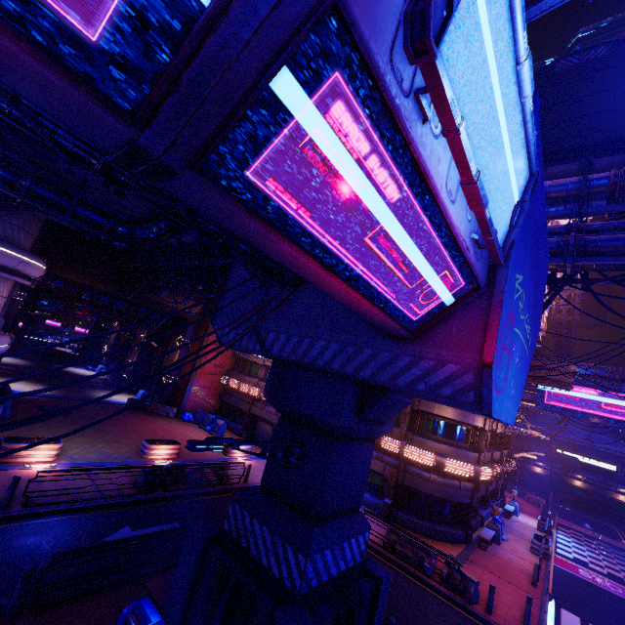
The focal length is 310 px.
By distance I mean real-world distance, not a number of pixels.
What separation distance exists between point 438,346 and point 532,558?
79.4ft

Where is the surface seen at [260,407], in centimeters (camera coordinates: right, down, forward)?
(-490, 893, 2931)

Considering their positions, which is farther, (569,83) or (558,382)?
(558,382)

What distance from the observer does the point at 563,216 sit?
13.6 m

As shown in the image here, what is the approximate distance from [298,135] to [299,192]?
48 cm

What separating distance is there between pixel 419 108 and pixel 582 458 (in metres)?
43.4

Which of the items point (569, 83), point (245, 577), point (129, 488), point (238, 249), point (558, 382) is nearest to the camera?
point (238, 249)

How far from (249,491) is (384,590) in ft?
14.4

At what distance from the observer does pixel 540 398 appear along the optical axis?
3638cm

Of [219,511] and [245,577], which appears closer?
[245,577]

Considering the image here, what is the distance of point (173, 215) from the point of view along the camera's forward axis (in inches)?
256

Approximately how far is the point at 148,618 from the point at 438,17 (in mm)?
10954

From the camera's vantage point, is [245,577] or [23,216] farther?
[23,216]

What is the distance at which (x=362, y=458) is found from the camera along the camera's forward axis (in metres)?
8.56

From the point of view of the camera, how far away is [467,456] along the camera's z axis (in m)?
19.7

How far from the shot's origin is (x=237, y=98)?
2.06 m

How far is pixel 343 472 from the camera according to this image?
25.8 ft

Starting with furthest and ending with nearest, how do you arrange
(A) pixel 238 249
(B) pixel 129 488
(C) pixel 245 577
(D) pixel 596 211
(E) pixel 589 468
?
(E) pixel 589 468 → (B) pixel 129 488 → (D) pixel 596 211 → (C) pixel 245 577 → (A) pixel 238 249

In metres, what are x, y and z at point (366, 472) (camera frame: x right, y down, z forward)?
(1.53, 4.50, 8.80)

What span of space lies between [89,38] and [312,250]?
2.24 m

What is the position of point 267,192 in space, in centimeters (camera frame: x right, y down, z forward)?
(-39, -104, 271)

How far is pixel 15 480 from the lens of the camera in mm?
10859

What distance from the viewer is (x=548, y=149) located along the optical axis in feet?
43.5
